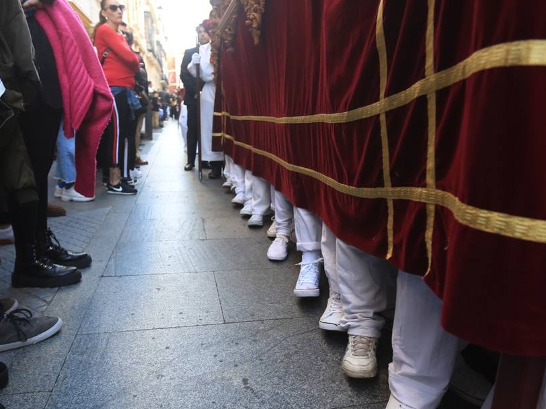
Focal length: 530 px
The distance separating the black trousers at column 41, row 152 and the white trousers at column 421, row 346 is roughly 1.5 m.
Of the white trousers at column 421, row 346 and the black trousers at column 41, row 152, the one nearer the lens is the white trousers.
